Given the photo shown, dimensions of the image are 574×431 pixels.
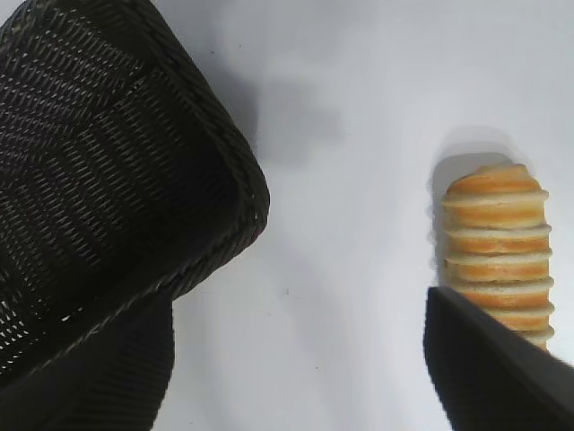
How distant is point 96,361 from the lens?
0.278ft

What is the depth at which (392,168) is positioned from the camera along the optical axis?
0.328 m

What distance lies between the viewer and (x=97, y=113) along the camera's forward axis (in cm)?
35.2

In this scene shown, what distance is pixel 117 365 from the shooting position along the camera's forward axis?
0.290 ft

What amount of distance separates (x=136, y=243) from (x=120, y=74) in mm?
125

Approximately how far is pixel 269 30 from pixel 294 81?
0.042 meters

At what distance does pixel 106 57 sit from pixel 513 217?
0.292 m

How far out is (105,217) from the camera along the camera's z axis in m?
0.356

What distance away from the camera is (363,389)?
1.110 ft

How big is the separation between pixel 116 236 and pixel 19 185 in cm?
9.2

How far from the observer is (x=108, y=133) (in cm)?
35.3

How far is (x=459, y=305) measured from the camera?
0.346 ft

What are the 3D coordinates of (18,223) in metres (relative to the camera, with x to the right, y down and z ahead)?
(-0.214, 0.014, 0.367)

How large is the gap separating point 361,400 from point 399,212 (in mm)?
141

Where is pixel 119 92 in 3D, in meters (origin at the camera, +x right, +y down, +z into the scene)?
(-0.127, -0.085, 0.347)

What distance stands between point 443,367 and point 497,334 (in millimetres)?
22

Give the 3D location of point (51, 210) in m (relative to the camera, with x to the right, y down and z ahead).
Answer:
(-0.186, 0.004, 0.363)

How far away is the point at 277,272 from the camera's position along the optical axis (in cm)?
34.7
